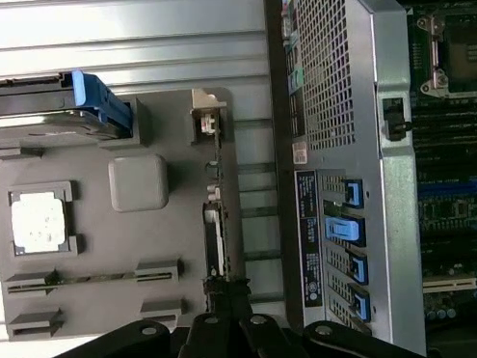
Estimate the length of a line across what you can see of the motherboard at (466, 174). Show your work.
Real span ≈ 27.3 cm
Opposite edges: (461, 4), (472, 318)
Apparent span = √((472 − 461)² + (318 − 4)²) = 314 px
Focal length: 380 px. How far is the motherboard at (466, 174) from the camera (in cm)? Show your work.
Depth = focal length × real span / apparent span = 380 × 27.3 / 314 = 33.0 cm
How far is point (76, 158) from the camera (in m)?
0.333
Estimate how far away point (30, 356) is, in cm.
34.4
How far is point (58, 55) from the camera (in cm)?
33.5
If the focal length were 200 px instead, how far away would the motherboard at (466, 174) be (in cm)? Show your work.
Depth = focal length × real span / apparent span = 200 × 27.3 / 314 = 17.4 cm
